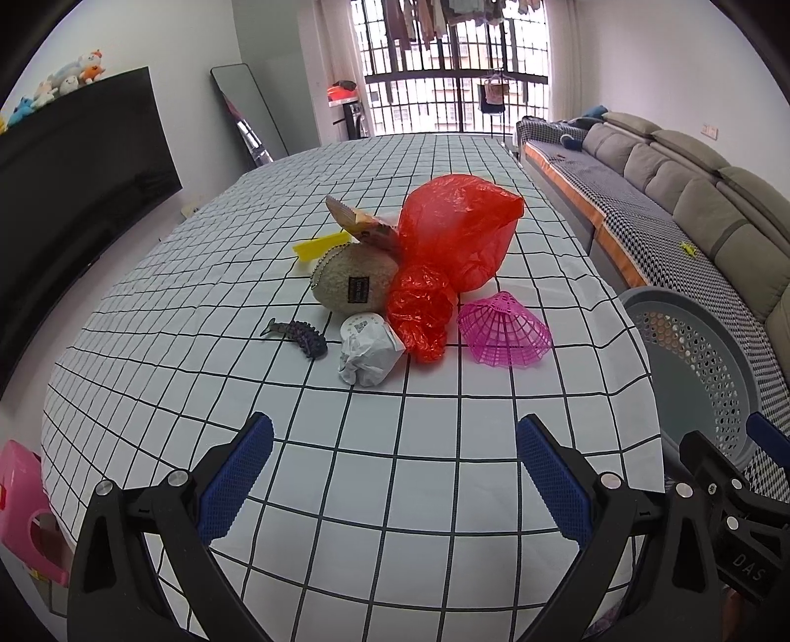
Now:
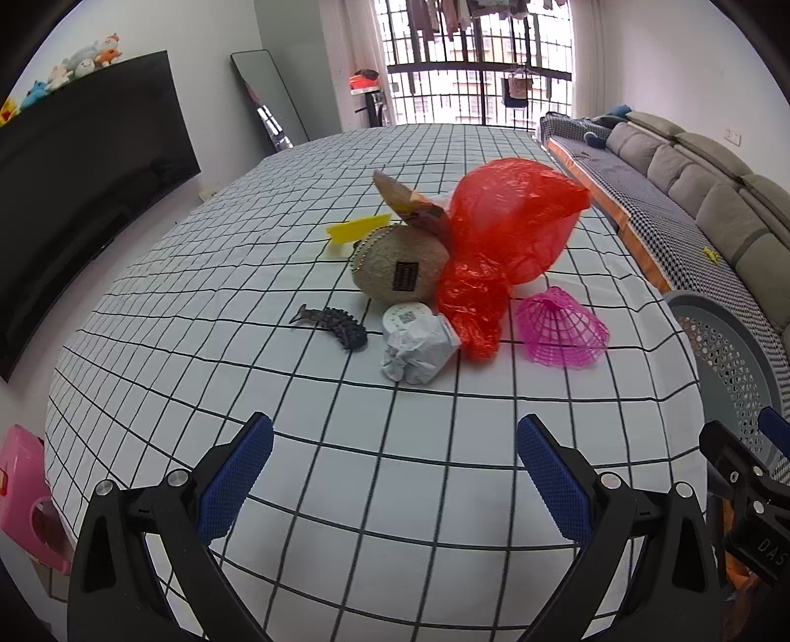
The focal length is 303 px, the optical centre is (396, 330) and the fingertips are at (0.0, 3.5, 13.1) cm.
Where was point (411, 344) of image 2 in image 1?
[359, 351]
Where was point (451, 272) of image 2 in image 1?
[398, 284]
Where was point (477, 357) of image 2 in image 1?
[423, 360]
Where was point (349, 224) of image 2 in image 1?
[316, 241]
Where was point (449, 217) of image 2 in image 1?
[396, 233]
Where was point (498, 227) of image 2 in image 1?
[438, 240]
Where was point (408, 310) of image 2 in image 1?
[363, 320]
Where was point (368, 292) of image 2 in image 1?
[327, 305]
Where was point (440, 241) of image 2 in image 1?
[390, 255]
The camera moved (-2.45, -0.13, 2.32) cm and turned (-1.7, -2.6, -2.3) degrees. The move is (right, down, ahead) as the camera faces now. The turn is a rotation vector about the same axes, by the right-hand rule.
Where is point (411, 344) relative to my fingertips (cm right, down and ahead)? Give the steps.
In image 1: (359, 351)
Lens distortion: small
Corrected for the turn = (359, 351) rotated by (1.7, 2.6, 2.3) degrees = (372, 341)
Disparity in x = 372 - 411 = -39 px
Pixels from centre = 372 - 396 = -24 px
Depth = (focal length * move right - pixels from centre * move ahead) / disparity = (303 * (-2.45) - (-24) * 2.32) / (-39) = (-742.35 - (-55.68)) / (-39) = -686.67 / (-39) = 17.6 cm
Right of the camera = (x - centre x) * depth / focal length = (411 - 396) * 17.6 / 303 = 0.9 cm
Down from the camera = (y - centre y) * depth / focal length = (344 - 330) * 17.6 / 303 = 0.8 cm
Offset = (right, down, depth) - fingertips = (0.9, 0.8, 17.6) - (0.0, 3.5, 13.1) = (0.9, -2.7, 4.5) cm
Would the fingertips close on that exact spot? no
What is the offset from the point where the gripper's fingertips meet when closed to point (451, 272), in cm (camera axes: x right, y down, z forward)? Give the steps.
In image 1: (398, 284)
Lens distortion: small
Corrected for the turn = (398, 284) rotated by (1.7, 2.6, 2.3) degrees = (414, 275)
Disparity in x = 414 - 451 = -37 px
Pixels from centre = 414 - 396 = 18 px
Depth = (focal length * move right - pixels from centre * move ahead) / disparity = (303 * (-2.45) - 18 * 2.32) / (-37) = (-742.35 - 41.76) / (-37) = -784.11 / (-37) = 21.2 cm
Right of the camera ≈ 4.0 cm
Down from the camera ≈ -4.1 cm
Offset = (right, down, depth) - fingertips = (4.0, -4.1, 21.2) - (0.0, 3.5, 13.1) = (4.0, -7.6, 8.1) cm
Would the fingertips close on that exact spot? no
